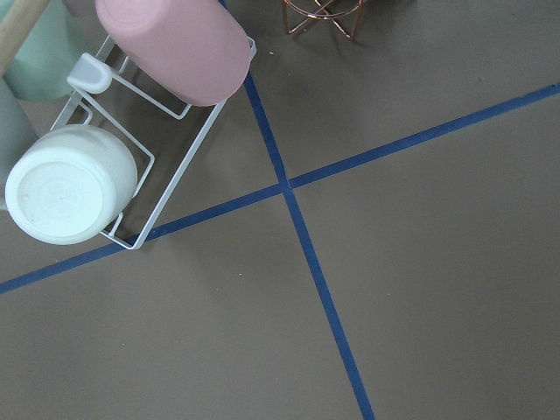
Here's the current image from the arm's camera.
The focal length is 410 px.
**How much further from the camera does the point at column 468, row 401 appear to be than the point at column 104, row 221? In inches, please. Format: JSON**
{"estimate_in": 3.7}

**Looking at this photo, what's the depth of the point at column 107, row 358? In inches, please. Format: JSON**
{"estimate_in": 15.1}

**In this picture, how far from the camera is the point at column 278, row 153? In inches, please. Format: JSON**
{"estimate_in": 15.3}

